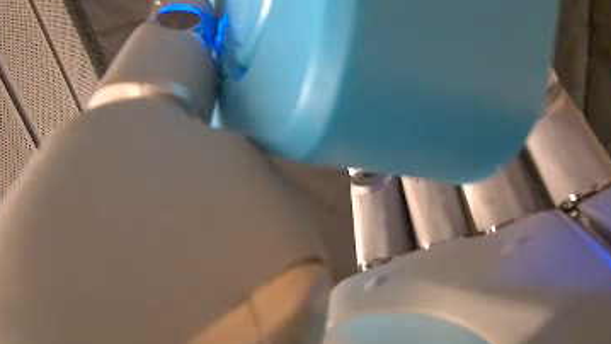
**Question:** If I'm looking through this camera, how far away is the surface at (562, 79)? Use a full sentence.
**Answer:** In this image, the depth of the surface at (562, 79) is roughly 48.5 centimetres.

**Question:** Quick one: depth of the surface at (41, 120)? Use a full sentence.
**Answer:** The distance between the lens and the surface at (41, 120) is 141.8 centimetres.

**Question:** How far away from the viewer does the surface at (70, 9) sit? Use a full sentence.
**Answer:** In this image, the depth of the surface at (70, 9) is roughly 67.3 centimetres.

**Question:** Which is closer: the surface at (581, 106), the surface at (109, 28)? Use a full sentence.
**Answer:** Weighing the surface at (581, 106) against the surface at (109, 28) for camera distance, the nearer is the surface at (581, 106).

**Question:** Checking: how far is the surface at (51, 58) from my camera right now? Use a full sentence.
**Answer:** Seen from the camera, the surface at (51, 58) lies at a depth of 146.7 centimetres.

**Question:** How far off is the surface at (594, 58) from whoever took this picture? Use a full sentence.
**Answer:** The camera is separated from the surface at (594, 58) by 46.1 centimetres.

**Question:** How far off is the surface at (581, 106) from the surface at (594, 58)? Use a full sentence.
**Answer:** In the real scene, the surface at (594, 58) and the surface at (581, 106) are separated by 6.5 centimetres, point to point.

